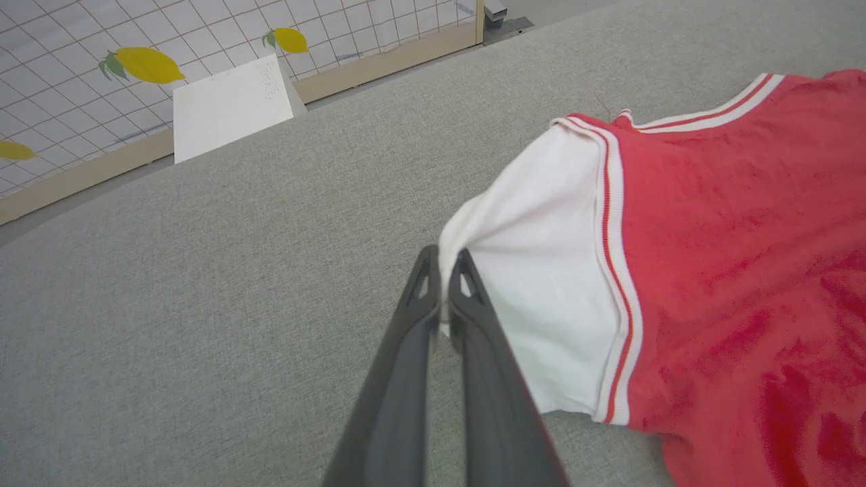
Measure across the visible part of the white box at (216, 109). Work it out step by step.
Physical span: about 22.4 cm
Edges: (174, 127), (290, 80)
Apparent span = sqrt((290 - 174)^2 + (127 - 80)^2) = 125 px
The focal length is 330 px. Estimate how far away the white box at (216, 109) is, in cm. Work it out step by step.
Distance = focal length * physical span / apparent span = 330 * 22.4 / 125 = 59.1 cm
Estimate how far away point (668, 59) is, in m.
0.27
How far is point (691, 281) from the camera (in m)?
0.17
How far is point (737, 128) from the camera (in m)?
0.22
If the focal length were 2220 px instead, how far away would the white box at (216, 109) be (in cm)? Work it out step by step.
Distance = focal length * physical span / apparent span = 2220 * 22.4 / 125 = 397.8 cm
